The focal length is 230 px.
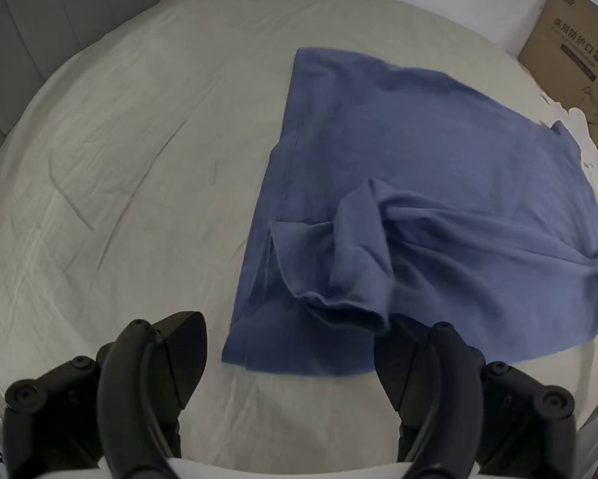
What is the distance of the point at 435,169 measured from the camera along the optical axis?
0.174 meters

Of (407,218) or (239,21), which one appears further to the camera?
(239,21)

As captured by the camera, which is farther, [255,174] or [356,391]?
[255,174]

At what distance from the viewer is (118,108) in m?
0.182

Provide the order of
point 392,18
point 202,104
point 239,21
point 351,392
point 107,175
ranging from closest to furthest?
1. point 351,392
2. point 107,175
3. point 202,104
4. point 239,21
5. point 392,18

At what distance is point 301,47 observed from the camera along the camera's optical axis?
0.755ft

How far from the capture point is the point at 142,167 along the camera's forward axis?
15.7 cm

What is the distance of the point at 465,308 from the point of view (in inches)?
5.28

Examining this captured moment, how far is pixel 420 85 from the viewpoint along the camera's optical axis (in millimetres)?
204

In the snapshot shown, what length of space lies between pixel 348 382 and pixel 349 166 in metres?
0.148

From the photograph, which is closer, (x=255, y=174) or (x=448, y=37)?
(x=255, y=174)

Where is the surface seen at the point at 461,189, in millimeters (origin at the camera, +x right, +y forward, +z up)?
(144, 169, 40)

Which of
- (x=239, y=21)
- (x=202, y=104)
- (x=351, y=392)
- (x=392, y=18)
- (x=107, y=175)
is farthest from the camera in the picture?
(x=392, y=18)

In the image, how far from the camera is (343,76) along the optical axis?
205 mm

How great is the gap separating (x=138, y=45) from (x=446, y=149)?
19.93 inches

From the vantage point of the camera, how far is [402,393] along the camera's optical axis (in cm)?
7.5

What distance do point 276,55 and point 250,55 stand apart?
33 mm

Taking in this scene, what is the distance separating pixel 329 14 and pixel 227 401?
562mm

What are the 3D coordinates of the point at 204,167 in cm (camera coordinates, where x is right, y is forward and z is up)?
(-7.1, 16.0, 5.3)

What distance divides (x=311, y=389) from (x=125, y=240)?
0.514 ft

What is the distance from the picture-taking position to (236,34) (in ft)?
0.797

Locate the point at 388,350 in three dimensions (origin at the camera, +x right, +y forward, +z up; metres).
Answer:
(0.042, 0.096, -0.052)

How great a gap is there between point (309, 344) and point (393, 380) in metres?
0.053
